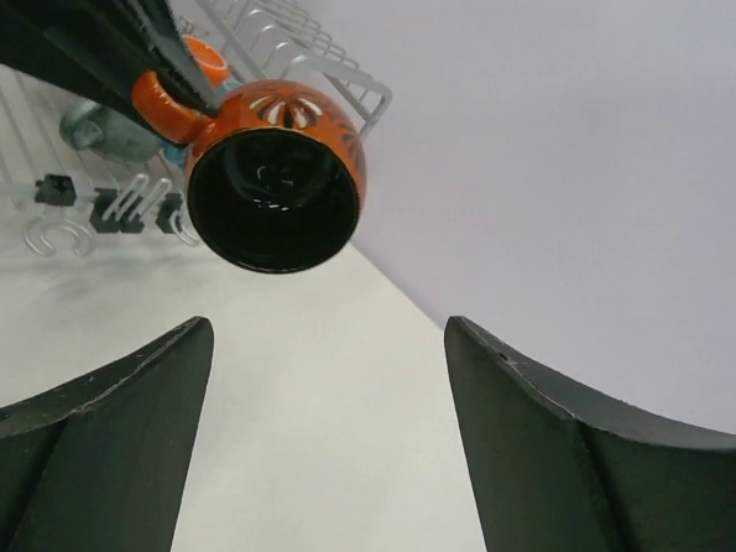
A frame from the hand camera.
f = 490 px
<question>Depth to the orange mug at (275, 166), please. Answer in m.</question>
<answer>0.225 meters</answer>
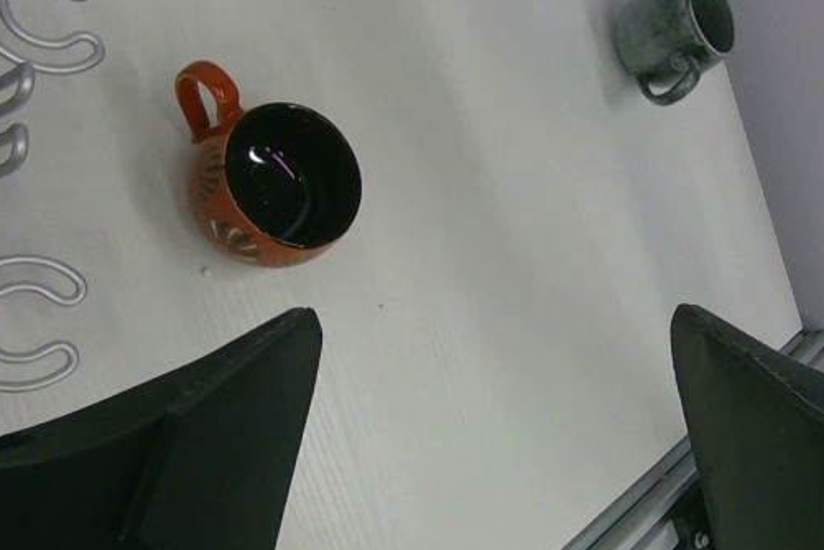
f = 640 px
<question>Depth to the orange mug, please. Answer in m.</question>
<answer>0.350 meters</answer>
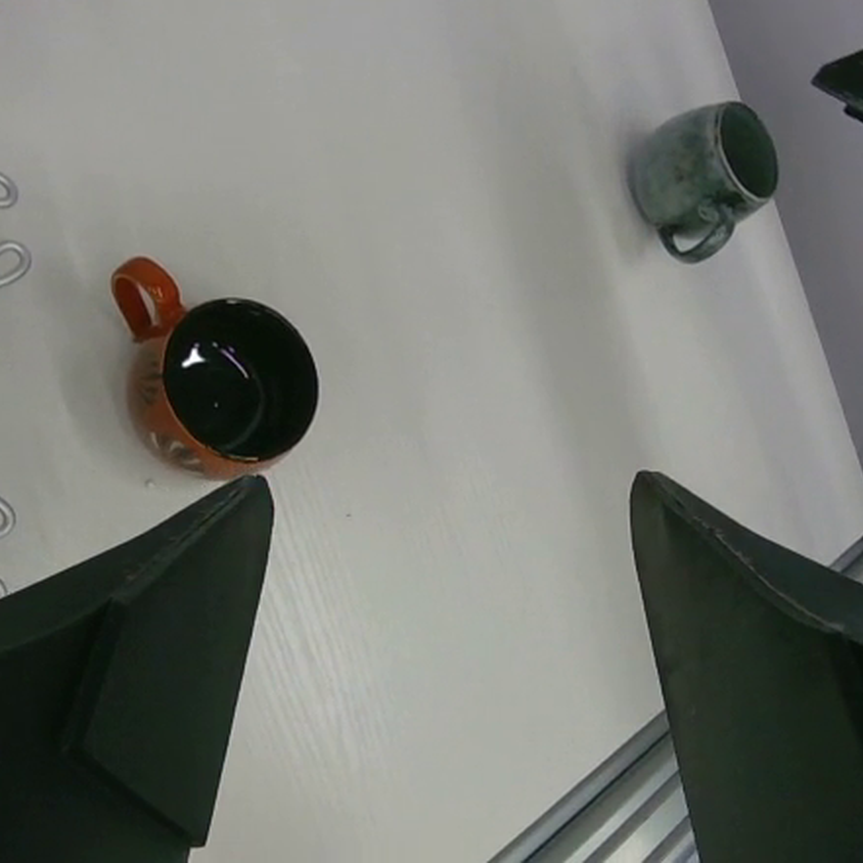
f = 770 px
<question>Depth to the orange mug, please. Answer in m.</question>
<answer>0.369 meters</answer>
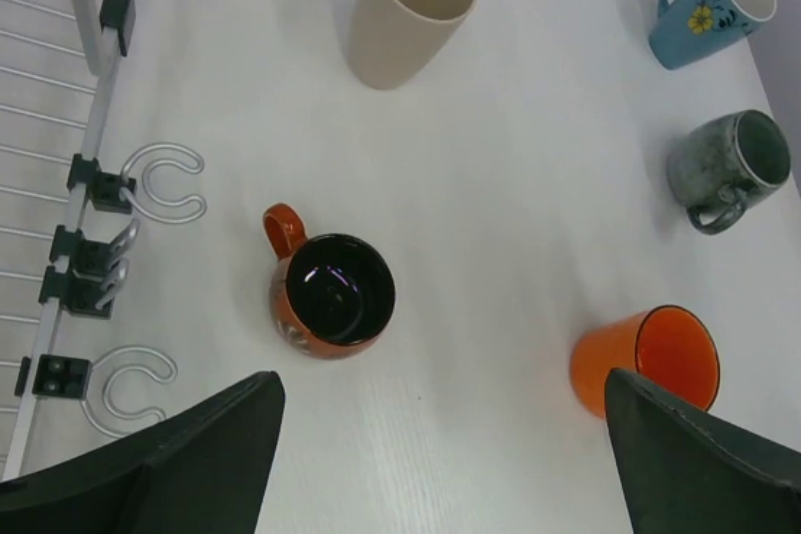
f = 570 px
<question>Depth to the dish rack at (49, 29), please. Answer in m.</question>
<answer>0.374 meters</answer>
